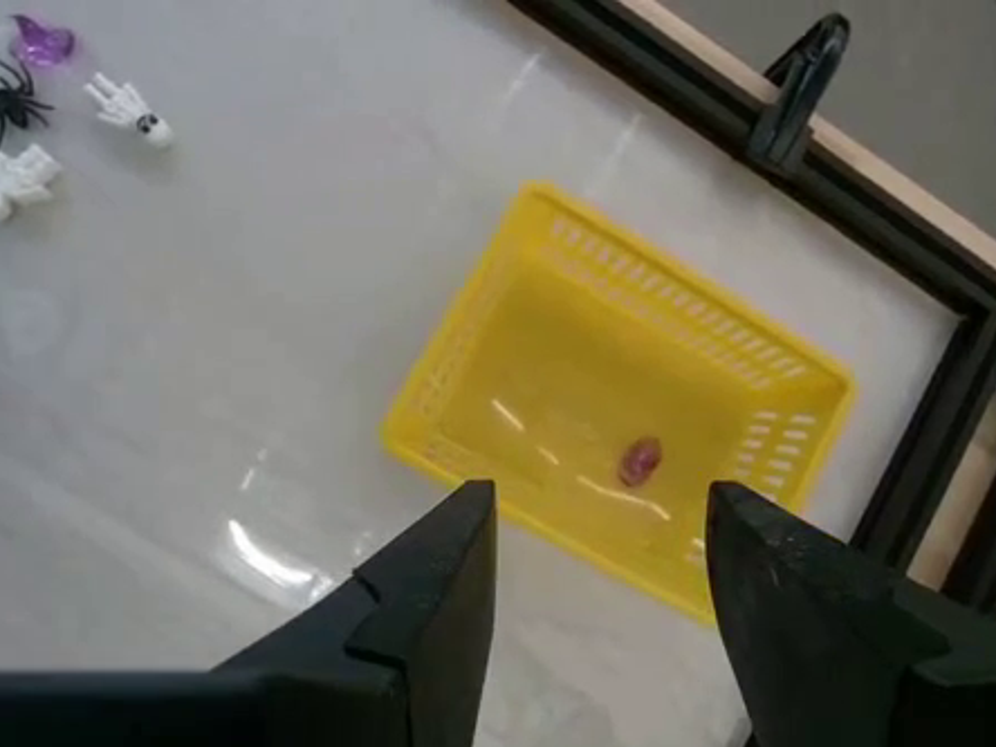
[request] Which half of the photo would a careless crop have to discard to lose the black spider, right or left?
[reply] left
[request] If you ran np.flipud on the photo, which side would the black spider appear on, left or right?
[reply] left
